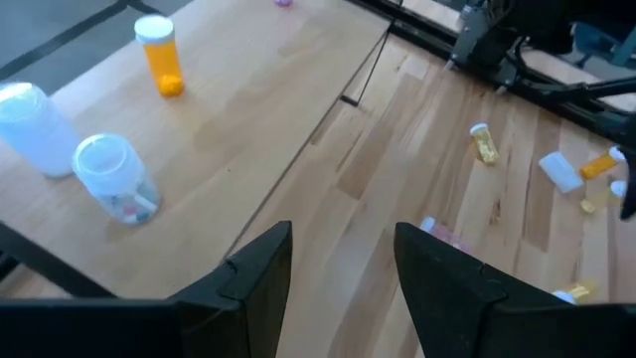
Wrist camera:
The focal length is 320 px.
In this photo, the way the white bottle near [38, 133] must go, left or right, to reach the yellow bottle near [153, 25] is right.
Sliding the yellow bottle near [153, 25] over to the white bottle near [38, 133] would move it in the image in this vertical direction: down.
